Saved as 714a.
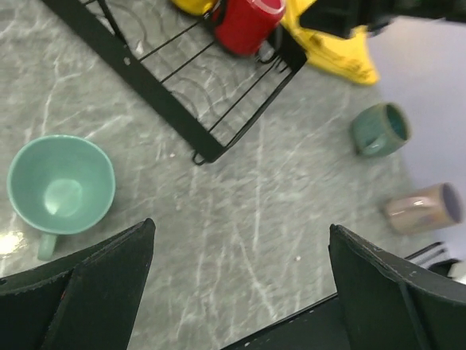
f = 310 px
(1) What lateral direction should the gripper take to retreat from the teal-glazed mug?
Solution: right
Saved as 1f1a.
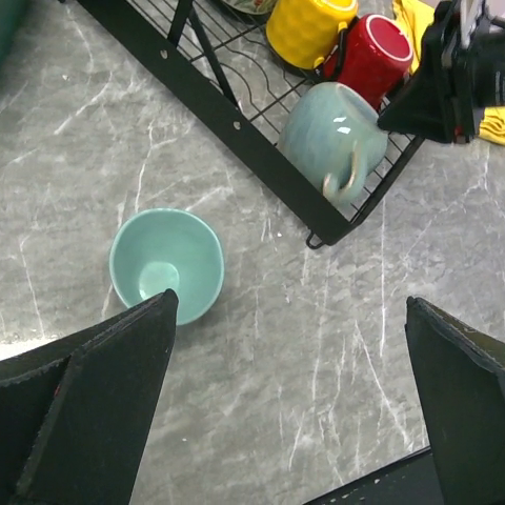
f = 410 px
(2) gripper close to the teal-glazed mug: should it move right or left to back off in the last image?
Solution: left
